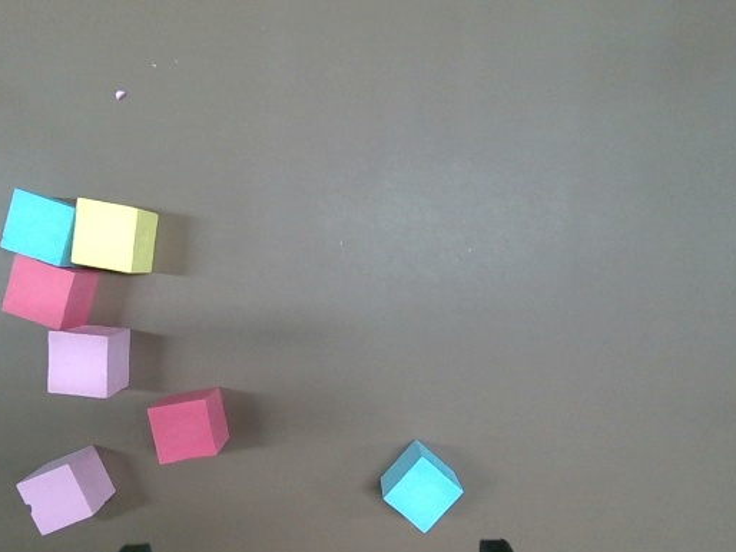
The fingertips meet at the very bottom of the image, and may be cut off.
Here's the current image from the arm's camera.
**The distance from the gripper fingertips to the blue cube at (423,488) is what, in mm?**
About 418mm

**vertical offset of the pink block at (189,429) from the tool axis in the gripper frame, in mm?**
Down 68mm

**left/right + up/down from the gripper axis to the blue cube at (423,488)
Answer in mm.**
Right 85mm, down 130mm

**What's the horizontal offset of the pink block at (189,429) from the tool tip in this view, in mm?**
Left 151mm

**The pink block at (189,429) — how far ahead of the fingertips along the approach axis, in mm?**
About 388mm

